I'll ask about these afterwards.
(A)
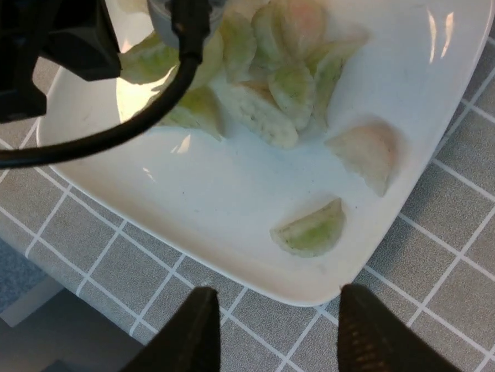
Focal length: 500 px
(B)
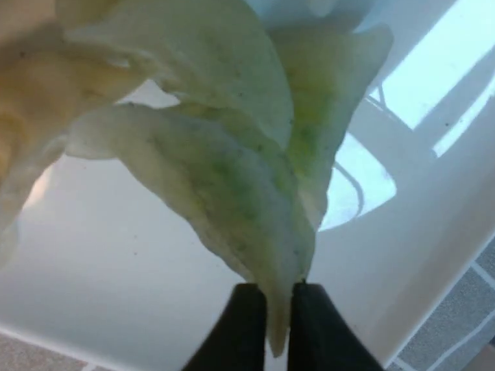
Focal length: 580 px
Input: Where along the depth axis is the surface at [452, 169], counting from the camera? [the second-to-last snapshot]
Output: 12.3 in
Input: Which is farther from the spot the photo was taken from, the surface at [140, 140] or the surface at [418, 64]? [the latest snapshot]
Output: The surface at [418, 64]
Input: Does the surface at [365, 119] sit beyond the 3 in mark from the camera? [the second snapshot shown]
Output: Yes
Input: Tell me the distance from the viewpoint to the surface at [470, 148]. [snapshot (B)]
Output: 7.5 in
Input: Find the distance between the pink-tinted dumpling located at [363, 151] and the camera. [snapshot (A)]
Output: 11.9 in
